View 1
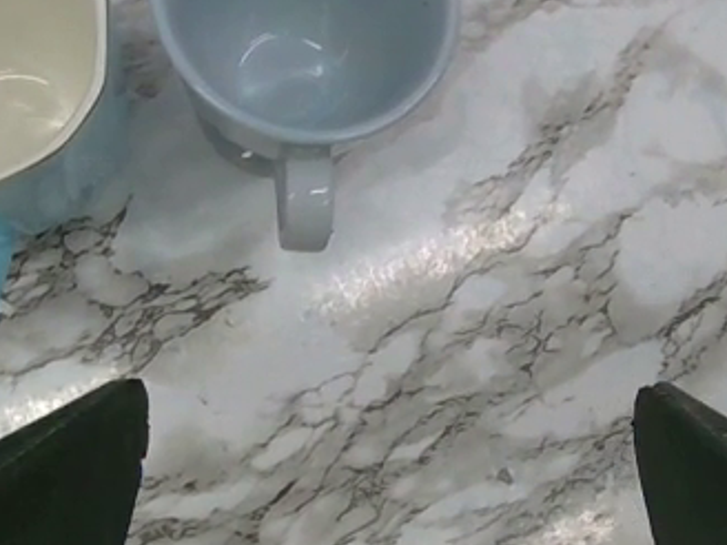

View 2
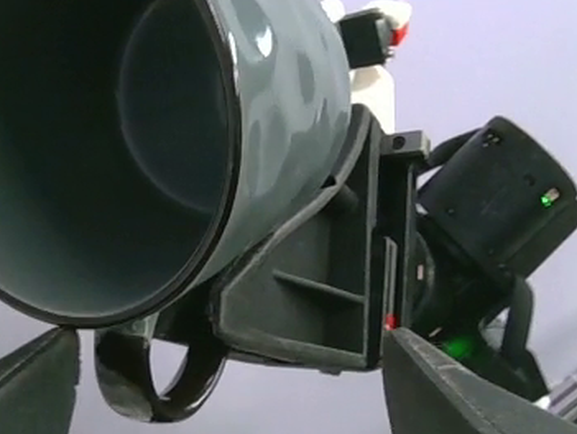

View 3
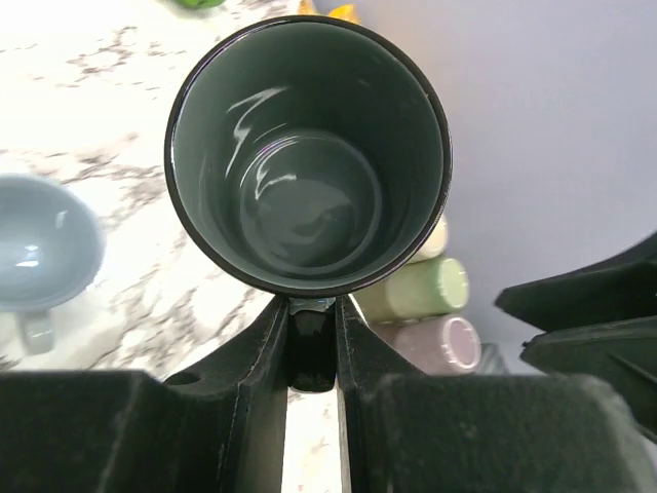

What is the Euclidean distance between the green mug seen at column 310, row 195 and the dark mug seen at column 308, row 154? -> Measured point to point, the green mug seen at column 310, row 195 and the dark mug seen at column 308, row 154 are 1.7 cm apart.
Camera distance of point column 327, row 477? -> Measured from the camera, point column 327, row 477 is 46.8 cm away.
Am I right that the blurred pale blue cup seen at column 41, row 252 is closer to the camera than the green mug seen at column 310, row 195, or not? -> no
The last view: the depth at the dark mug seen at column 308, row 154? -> Measured from the camera, the dark mug seen at column 308, row 154 is 16.3 cm away.
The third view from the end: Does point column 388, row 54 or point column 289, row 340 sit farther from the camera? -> In terms of distance to the camera, between point column 388, row 54 and point column 289, row 340 the larger belongs to point column 289, row 340.
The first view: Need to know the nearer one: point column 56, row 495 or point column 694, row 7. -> In the depth comparison of point column 56, row 495 and point column 694, row 7, the closer one is point column 56, row 495.
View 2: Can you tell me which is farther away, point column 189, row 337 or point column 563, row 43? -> Seen from the camera, of point column 189, row 337 and point column 563, row 43 the further one is point column 563, row 43.
